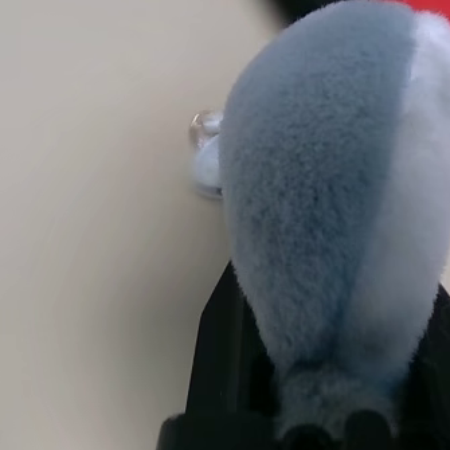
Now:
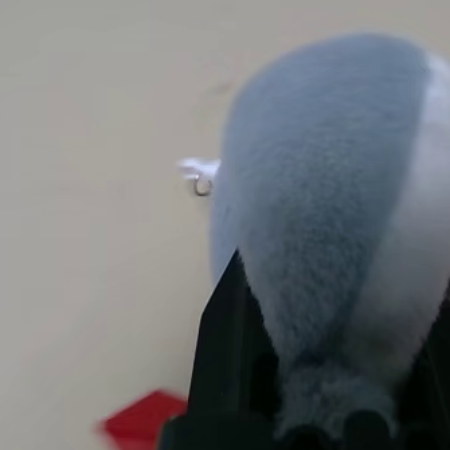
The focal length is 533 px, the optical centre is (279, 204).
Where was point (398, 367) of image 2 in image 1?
on the gripper
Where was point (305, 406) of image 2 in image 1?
on the gripper
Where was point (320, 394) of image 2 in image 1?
on the gripper
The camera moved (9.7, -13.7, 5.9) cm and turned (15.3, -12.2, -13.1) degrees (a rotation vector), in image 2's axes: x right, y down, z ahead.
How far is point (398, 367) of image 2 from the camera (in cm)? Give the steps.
Same point in image 1: it moves with the camera, so can't triangulate
Depth by eye ≈ 8.8 cm
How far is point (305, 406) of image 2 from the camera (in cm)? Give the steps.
Same point in image 1: it moves with the camera, so can't triangulate
Depth by eye ≈ 8.2 cm
